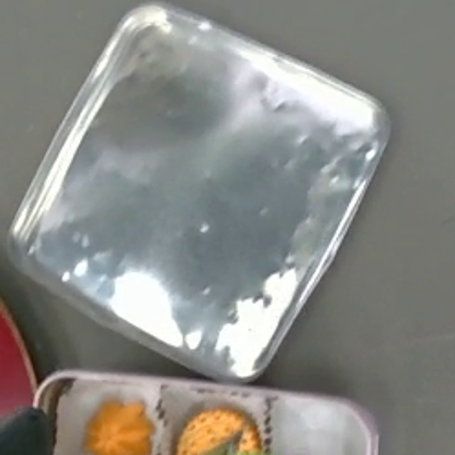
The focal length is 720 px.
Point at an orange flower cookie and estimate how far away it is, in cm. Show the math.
Position in the image: (121, 428)
Opposite edges: (87, 435), (150, 440)
Apparent span = sqrt((150 - 87)^2 + (440 - 435)^2) = 63 px
Actual span: about 3.8 cm
Depth = focal length * actual span / apparent span = 720 * 3.8 / 63 = 43.4 cm
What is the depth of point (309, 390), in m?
0.416
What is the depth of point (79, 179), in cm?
45.0
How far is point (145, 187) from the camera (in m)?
0.442
